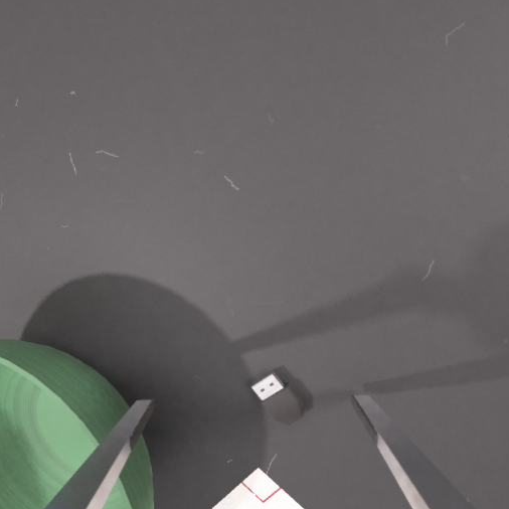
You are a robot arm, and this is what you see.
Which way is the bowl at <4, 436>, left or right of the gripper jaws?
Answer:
left
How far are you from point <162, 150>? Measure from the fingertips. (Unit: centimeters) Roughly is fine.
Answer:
13 centimeters
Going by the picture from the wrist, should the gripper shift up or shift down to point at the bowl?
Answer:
down
